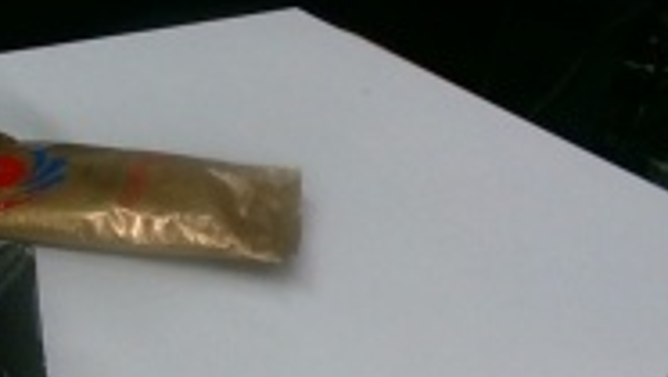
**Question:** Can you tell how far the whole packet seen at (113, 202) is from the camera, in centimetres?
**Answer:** 39.7

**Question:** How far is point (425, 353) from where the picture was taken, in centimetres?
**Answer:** 36.8

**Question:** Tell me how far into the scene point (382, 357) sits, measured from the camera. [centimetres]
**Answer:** 36.2

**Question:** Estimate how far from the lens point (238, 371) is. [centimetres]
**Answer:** 33.9

